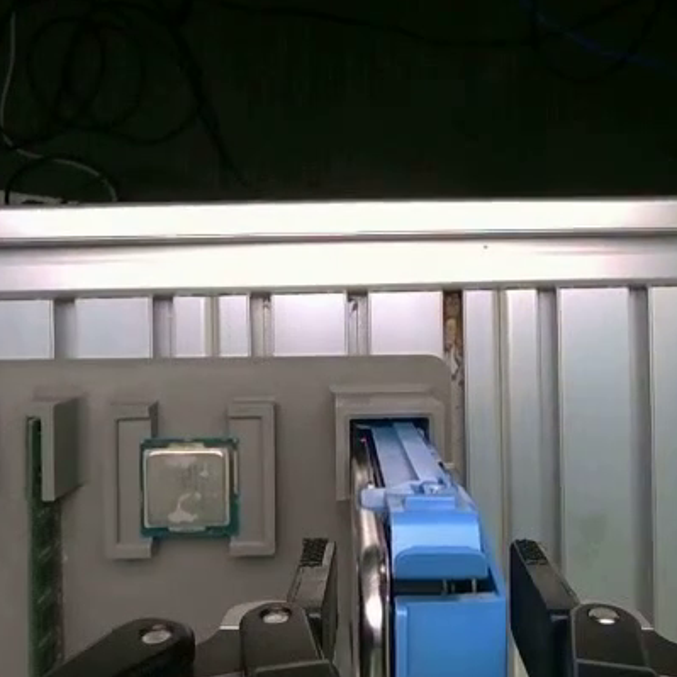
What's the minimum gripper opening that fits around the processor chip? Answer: 3.5 cm
